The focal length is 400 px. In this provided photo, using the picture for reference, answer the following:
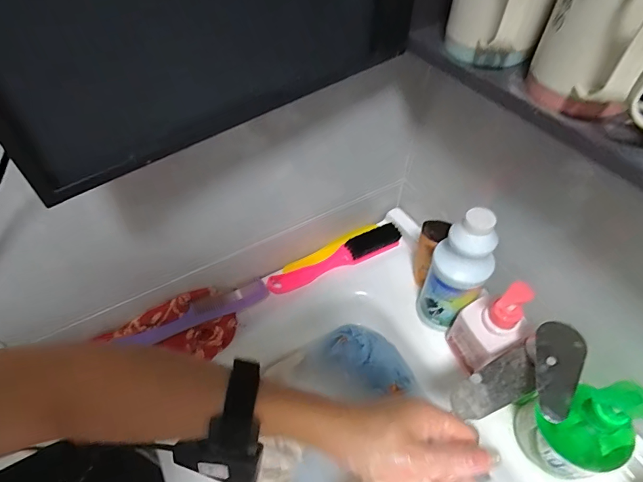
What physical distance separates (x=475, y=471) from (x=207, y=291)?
39.6 cm

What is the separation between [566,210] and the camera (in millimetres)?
491

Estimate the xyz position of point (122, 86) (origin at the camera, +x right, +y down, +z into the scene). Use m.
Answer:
(-0.139, -0.108, 0.265)

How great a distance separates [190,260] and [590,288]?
19.43 inches

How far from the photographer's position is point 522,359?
1.389 feet

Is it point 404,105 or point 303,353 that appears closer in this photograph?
point 404,105

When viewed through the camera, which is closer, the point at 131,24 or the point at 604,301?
the point at 131,24

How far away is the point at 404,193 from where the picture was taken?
0.641 m

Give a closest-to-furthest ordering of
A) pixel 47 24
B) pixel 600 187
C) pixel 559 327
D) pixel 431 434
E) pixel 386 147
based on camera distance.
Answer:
pixel 47 24, pixel 431 434, pixel 559 327, pixel 600 187, pixel 386 147

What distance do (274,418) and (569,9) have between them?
0.339m

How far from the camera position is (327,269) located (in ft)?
2.042

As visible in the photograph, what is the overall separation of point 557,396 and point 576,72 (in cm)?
27.0

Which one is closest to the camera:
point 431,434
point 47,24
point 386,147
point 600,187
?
point 47,24

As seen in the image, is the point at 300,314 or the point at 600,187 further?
the point at 300,314

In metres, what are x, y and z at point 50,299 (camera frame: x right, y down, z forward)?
(-0.316, 0.068, 0.435)

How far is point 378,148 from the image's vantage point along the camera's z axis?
560 millimetres

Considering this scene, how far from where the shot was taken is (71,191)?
266mm

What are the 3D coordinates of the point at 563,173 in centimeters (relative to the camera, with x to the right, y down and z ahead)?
(27.4, -7.7, 48.5)

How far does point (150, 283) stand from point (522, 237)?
47.4 centimetres

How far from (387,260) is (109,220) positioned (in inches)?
16.17

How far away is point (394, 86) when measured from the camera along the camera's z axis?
48.1 cm

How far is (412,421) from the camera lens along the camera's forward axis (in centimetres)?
29.2

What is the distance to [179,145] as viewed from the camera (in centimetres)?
29.7
